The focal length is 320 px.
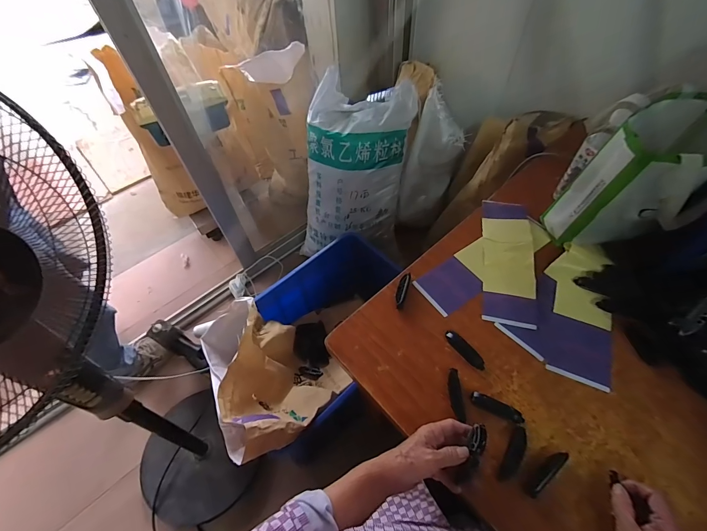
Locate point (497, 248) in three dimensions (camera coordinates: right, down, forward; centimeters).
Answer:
(30.1, -3.5, 67.5)

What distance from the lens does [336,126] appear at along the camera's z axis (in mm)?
1030

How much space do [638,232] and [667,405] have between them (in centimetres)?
28.3

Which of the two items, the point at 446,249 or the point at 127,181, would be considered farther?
the point at 127,181

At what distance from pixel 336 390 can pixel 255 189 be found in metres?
1.155

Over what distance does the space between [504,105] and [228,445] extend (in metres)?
1.392

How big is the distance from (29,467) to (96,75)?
1.253m

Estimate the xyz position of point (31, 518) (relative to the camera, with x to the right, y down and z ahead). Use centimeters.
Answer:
(-98.3, 77.0, 98.5)

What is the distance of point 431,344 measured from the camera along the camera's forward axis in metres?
0.571

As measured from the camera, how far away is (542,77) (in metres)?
1.064

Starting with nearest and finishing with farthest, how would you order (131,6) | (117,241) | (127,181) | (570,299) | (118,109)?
(570,299), (131,6), (118,109), (117,241), (127,181)

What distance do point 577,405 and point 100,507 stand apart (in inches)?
49.28

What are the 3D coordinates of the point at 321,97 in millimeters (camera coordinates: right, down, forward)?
(-103, -541, 1039)

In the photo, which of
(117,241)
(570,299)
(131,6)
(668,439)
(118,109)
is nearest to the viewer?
(668,439)

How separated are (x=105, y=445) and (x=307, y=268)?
38.45 inches

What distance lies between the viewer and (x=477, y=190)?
103.3cm

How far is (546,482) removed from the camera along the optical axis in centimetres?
43.9

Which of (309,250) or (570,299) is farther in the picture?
(309,250)

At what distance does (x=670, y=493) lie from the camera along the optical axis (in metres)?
0.424

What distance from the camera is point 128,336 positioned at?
1.273m

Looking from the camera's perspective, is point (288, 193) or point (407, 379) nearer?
point (407, 379)

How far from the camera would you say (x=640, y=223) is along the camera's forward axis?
0.559 metres

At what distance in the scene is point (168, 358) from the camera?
3.752 ft
